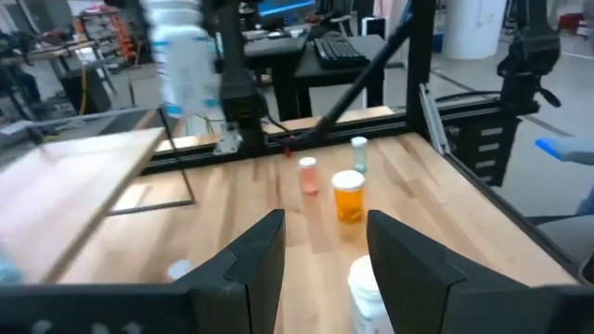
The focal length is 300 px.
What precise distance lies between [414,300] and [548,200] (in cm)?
187.0

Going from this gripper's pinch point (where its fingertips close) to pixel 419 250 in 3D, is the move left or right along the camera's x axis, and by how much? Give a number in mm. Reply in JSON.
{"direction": "right", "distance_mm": 19}

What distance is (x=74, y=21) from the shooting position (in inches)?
152.68

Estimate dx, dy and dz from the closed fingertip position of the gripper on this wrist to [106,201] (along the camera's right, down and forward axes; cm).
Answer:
(-20.3, 1.3, 18.8)

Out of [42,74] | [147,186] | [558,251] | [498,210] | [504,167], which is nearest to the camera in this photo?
[558,251]

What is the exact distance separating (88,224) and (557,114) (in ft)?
9.791

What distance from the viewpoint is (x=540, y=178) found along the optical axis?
5.396ft

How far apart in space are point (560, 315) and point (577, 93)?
3.509 meters

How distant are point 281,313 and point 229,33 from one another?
1.568 feet

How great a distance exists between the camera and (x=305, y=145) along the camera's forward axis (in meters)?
0.649

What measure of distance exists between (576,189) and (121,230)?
2015 millimetres

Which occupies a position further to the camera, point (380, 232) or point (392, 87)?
point (392, 87)

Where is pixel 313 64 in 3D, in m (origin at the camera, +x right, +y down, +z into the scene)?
(0.046, -0.361, 1.028)

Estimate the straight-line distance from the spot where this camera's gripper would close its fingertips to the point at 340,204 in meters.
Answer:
0.325

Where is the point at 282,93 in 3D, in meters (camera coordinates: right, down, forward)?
(-0.059, -0.263, 1.034)

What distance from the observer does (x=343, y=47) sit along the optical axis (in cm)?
106.9

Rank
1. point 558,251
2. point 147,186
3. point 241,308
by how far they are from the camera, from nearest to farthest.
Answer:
point 241,308 → point 558,251 → point 147,186

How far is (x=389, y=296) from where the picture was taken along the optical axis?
86 mm

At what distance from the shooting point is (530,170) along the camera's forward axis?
1.722m

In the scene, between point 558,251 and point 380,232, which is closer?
point 380,232

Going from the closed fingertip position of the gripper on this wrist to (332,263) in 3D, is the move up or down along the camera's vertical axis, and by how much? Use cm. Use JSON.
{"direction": "down", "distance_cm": 9.9}

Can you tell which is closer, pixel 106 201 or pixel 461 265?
pixel 461 265

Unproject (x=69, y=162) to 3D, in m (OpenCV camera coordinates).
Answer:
(-0.302, -0.009, 0.389)

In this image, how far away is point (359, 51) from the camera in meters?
1.047

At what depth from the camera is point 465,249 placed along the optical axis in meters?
0.370

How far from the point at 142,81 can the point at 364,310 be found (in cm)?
499.9

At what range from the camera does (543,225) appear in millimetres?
608
